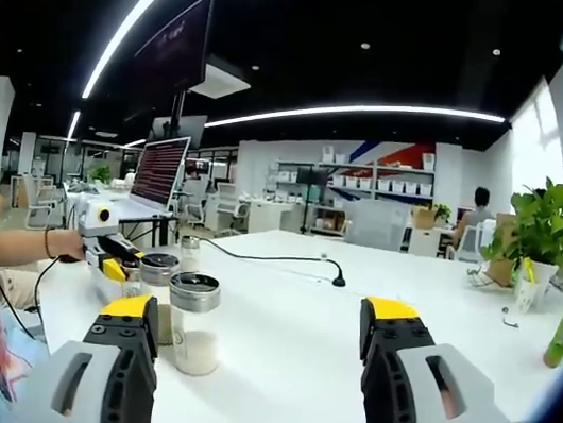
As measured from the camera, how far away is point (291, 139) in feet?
18.666

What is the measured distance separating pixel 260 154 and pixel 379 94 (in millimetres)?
3418

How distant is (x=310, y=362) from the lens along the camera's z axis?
0.844 ft

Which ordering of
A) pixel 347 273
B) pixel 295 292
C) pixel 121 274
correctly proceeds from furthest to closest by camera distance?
pixel 347 273, pixel 295 292, pixel 121 274

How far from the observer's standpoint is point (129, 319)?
6.6 cm

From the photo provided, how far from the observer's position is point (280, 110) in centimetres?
411.9

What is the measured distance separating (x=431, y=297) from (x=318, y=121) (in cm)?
517.2

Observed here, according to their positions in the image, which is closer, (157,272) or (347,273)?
(157,272)

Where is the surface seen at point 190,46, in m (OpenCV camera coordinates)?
(-0.253, -0.479, 0.479)

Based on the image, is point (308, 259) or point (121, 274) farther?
point (308, 259)

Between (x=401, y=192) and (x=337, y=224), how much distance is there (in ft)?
5.527

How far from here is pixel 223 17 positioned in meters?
1.592

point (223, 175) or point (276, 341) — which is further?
point (223, 175)

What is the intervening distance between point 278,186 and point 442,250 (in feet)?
13.641

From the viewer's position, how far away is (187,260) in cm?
49.5

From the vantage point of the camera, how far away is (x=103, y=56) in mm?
1623

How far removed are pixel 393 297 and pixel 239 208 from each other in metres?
3.559

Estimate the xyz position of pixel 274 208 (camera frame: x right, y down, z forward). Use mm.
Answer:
(-117, -45, 3815)

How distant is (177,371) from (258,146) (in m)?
5.847

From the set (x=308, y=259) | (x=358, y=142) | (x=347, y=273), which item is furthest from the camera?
(x=358, y=142)

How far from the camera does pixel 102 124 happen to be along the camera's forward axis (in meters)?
3.683

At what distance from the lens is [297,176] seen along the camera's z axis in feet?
13.961

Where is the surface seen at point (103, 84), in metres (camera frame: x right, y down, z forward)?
(-3.115, -2.241, 2.540)
